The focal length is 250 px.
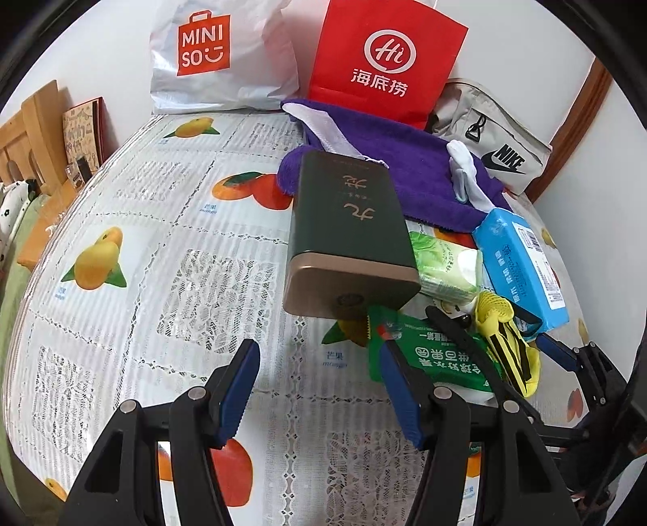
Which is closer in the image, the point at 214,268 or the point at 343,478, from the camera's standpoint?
the point at 343,478

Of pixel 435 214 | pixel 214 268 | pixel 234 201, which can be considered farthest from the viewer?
pixel 435 214

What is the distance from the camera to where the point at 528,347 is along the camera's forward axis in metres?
0.17

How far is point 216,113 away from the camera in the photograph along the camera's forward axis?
0.31m

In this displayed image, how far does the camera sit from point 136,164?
8.77 inches

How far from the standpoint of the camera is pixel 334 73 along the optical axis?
0.31 m

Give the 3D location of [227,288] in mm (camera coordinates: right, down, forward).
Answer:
(-68, 5, 175)

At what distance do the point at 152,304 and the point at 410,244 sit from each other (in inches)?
7.33

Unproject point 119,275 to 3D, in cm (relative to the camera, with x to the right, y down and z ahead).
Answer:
(-16.3, -0.4, 15.4)

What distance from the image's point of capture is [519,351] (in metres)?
0.17

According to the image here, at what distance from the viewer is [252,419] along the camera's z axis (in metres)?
0.13

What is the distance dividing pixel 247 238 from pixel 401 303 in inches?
5.25

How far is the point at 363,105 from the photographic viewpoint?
356 millimetres

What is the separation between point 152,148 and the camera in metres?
0.24

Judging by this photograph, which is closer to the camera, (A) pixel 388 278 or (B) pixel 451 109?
(A) pixel 388 278

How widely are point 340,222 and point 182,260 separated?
0.415 feet

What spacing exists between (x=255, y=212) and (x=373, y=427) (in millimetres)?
203
